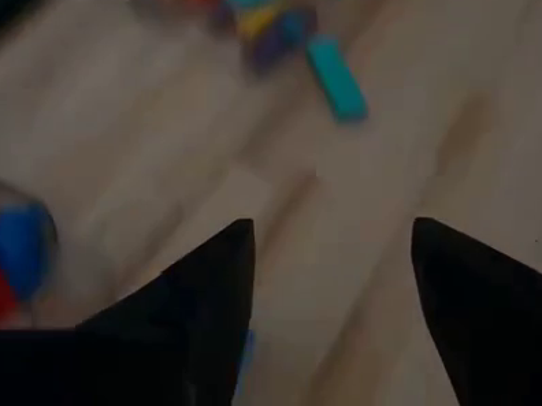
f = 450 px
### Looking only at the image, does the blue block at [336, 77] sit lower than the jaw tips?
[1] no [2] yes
[1] no

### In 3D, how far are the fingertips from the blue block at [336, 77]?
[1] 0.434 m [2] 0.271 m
[2] 0.271 m

